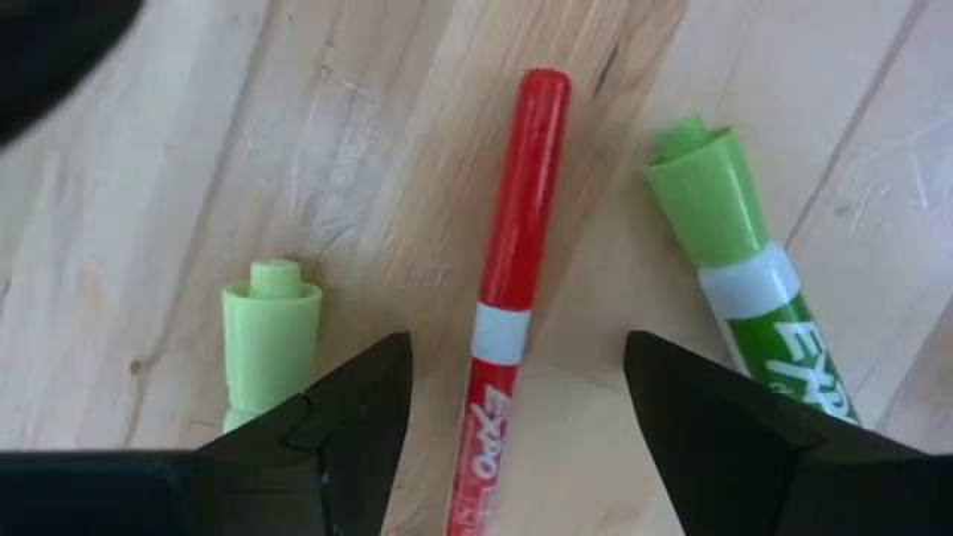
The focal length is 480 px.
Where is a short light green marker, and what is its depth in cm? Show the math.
Location: (270, 335)
Edge pixels: (224, 346), (316, 346)
Span in the image = 316 − 224 = 92 px
True span ≈ 1.7 cm
Depth = focal length × true span ÷ span in the image = 480 × 1.7 ÷ 92 = 8.9 cm
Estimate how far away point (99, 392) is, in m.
0.11
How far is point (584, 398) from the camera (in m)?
0.11
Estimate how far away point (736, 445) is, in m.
0.07
